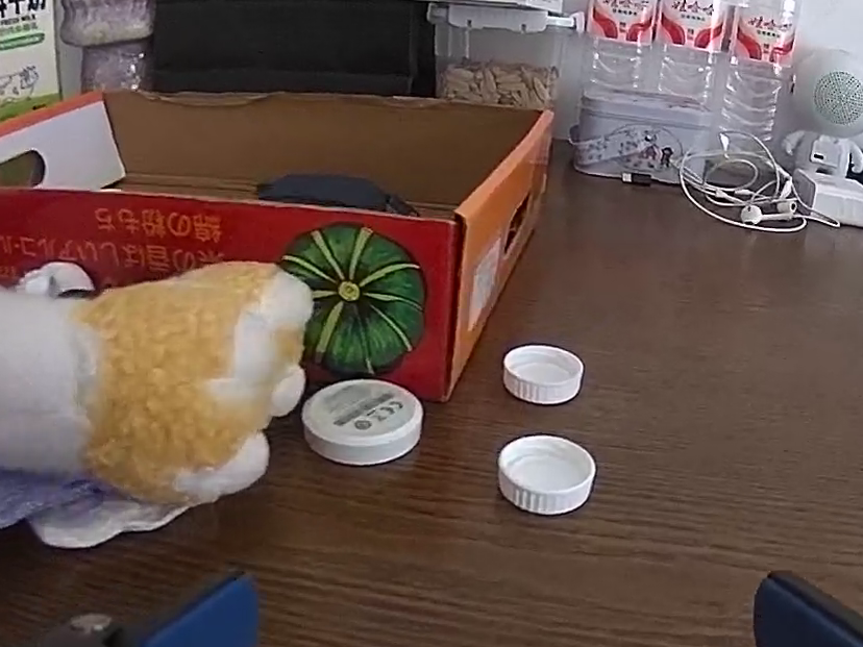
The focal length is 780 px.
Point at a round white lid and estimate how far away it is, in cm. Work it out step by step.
Pixel: (364, 418)
Edge pixels: (300, 422), (422, 422)
Apparent span = 422 - 300 = 122 px
True span: about 4.1 cm
Depth = focal length * true span / apparent span = 780 * 4.1 / 122 = 26.2 cm
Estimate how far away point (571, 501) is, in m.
0.236
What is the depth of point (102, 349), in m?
0.177
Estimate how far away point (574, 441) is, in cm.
27.2
